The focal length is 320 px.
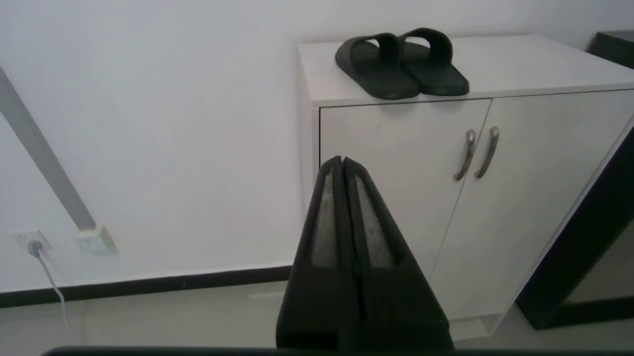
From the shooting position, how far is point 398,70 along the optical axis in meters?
0.424

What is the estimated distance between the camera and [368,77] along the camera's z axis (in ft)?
1.318

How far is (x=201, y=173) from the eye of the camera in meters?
0.719

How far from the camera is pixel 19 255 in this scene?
0.788 metres

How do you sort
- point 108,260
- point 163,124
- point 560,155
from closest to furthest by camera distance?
point 560,155 → point 163,124 → point 108,260

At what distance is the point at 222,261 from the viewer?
896mm

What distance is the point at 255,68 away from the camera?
606 millimetres

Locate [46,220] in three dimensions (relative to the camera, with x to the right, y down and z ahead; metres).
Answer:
(-0.619, 0.091, 0.736)

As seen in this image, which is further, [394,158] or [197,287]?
[197,287]

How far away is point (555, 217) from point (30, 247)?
113.4cm

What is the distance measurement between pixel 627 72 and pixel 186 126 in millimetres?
744

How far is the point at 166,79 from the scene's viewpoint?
0.594 m

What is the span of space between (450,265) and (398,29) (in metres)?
0.464

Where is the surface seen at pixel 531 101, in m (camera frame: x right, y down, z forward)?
(0.289, -0.106, 0.428)

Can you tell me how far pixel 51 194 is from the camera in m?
0.697

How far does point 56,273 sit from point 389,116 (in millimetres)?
945

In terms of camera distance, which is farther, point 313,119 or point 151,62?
point 151,62

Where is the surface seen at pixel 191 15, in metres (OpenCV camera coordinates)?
(-0.209, -0.280, 0.543)

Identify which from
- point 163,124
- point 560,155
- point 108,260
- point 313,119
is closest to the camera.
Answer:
point 313,119

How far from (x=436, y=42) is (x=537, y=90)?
149mm

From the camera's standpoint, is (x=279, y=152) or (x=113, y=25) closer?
(x=113, y=25)

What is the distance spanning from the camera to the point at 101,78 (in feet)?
1.896

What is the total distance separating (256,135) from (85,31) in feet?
1.101
